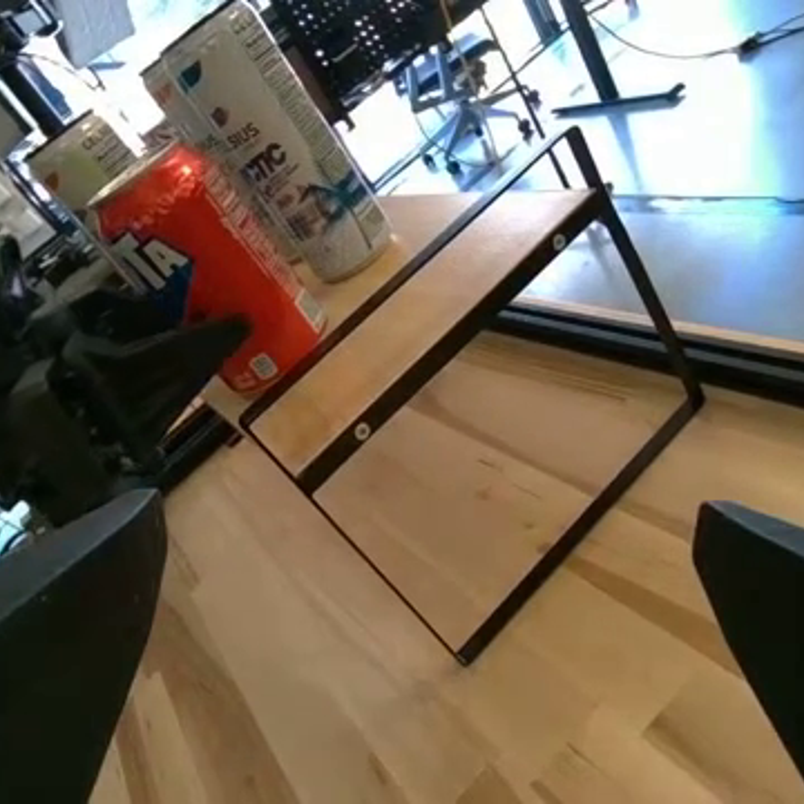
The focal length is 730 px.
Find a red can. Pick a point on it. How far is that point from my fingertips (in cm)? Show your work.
Where the fingertips would meet: pixel (448, 526), depth ≈ 10.9 cm
Red can: pixel (170, 215), depth ≈ 32.6 cm
Forward = object depth - fingertip depth = 32.6 - 10.9 = 21.7 cm
Right of the fingertips ≈ -10.4 cm
Down from the fingertips ≈ -10.3 cm
Straight-line distance = √(forward² + right² + down²) = √(21.7² + (-10.4)² + (-10.3)²) = 26.2 cm
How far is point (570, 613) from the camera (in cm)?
35.9
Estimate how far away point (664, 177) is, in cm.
258.7
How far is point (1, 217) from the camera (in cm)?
282.8
